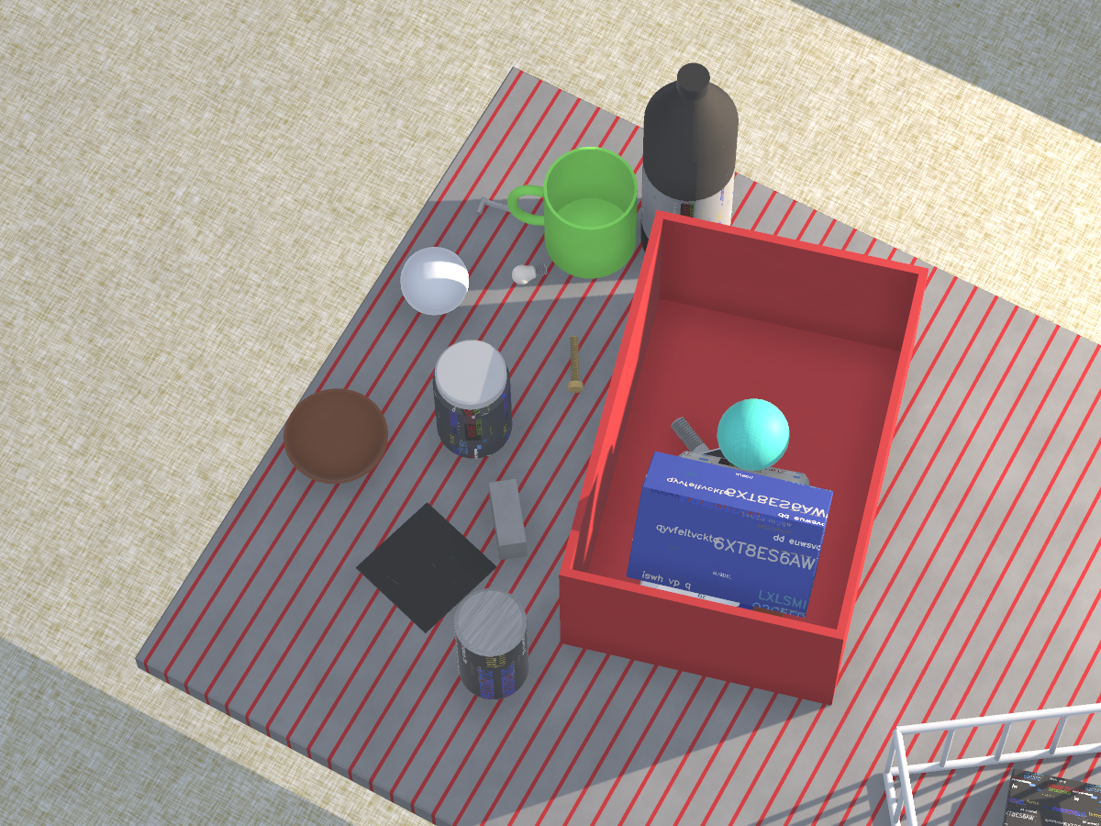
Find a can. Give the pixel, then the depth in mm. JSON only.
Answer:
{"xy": [492, 643], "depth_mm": 3155}

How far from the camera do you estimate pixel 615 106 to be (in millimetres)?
4269

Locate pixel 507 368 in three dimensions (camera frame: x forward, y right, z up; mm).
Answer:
(3289, -40, 42)

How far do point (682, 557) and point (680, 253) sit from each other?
1.089 feet

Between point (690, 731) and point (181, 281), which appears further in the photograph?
point (181, 281)

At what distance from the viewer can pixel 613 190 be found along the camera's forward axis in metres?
3.450

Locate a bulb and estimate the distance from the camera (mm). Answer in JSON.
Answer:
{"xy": [528, 273], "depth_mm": 3429}

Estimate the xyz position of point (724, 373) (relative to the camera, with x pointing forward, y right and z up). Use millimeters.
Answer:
(3397, 169, 39)

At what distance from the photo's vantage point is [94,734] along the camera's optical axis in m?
3.936

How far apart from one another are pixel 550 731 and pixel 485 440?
287 millimetres

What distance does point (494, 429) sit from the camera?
331.4 cm

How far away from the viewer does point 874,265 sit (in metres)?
3.260

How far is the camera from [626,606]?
10.363ft

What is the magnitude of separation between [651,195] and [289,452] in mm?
424

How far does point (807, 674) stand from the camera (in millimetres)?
3199

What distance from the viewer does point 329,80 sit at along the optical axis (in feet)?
14.068

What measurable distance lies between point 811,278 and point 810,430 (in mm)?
155

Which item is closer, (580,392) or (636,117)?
(580,392)
